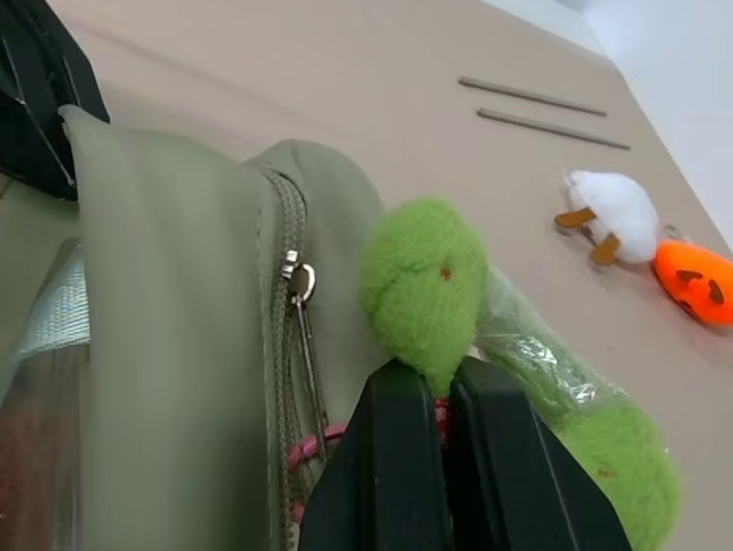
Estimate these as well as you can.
Q1. Quick one: depth of the point at (570, 136)? Give it in inches. No need to be exact.
A1. about 23in

Q2. From the camera's point of view, which is nearer: the point at (164, 317) or the point at (505, 391)?
A2. the point at (505, 391)

Q3. Check whether the distance from the camera to the point at (590, 540) exceeds 6in.
A3. nope

Q4. I want the one farther from the camera, the fuzzy lime-green keychain @ (427, 288) or the point at (213, 70).
A4. the point at (213, 70)

Q5. How far is the point at (427, 273) from me, looking through this camera? Give it in inches. No need to be exact.
A5. about 4in

Q6. Give the depth of the point at (394, 372) relative to the camera. Give it in inches. No need to be exact.
A6. about 3in

Q7. I need the actual distance from the point at (213, 70) to the fuzzy lime-green keychain @ (427, 288), not the on-screen one. Give it in inches. No need to be exact.
A7. about 14in

